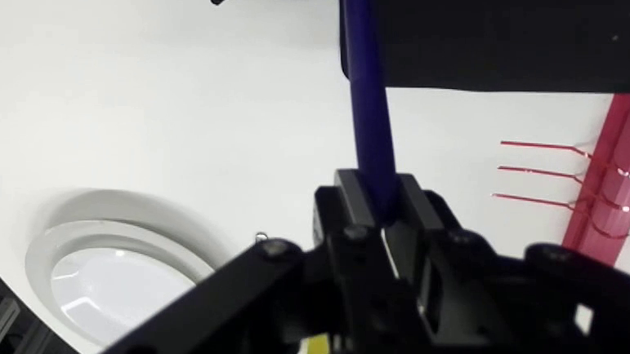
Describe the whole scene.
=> A black gripper holds a long, dark blue stick-like object above a white surface. A round white dish sits at the lower left, and a flat black object is at the upper right. At the right edge is a red object with three thin red prongs pointing left.
Which one's nearer, the spot at pixel (x=28, y=315) or the spot at (x=370, y=94)?
=> Comparing the spot at pixel (x=28, y=315) and the spot at (x=370, y=94), the smaller distance from the camera belongs to the spot at (x=370, y=94).
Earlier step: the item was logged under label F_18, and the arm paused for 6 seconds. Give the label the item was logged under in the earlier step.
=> F_18
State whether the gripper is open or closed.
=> The gripper is closed around an object.
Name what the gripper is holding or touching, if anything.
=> A long, dark blue stick-like object
